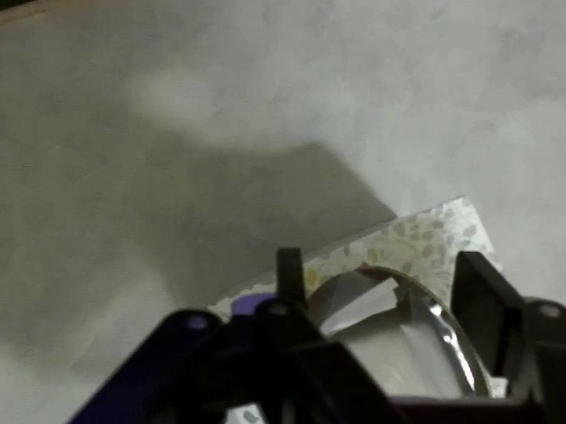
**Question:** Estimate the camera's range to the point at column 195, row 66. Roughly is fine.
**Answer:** 34cm

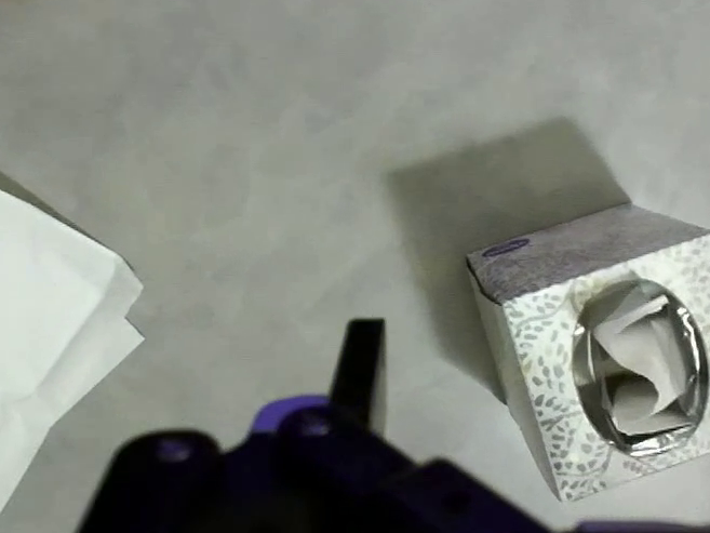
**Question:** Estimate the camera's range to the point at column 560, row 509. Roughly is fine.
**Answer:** 54cm

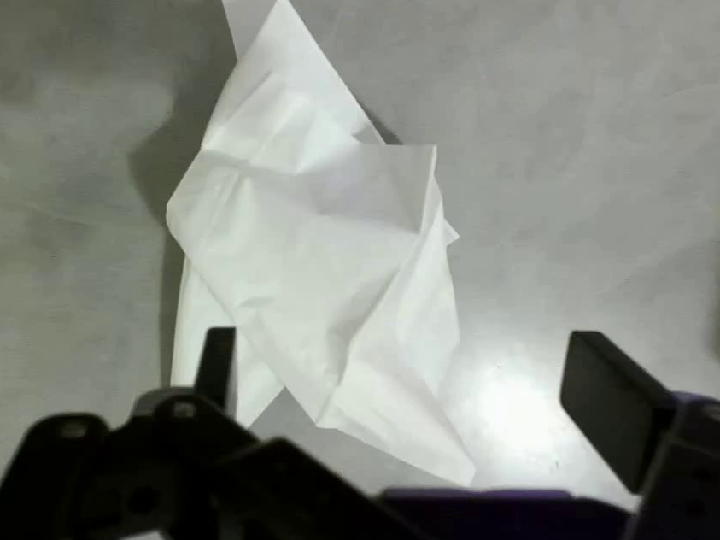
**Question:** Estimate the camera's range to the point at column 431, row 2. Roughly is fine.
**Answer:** 34cm

